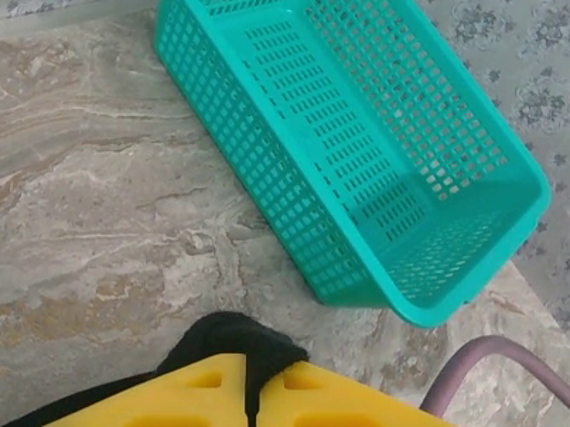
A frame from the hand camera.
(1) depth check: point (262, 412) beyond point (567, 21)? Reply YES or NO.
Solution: NO.
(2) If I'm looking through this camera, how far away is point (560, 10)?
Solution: 56.0 centimetres.
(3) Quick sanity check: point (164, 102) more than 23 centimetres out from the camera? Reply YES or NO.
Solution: YES.
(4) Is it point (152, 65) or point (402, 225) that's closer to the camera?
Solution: Point (152, 65).
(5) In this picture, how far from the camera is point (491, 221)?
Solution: 50.4 centimetres.
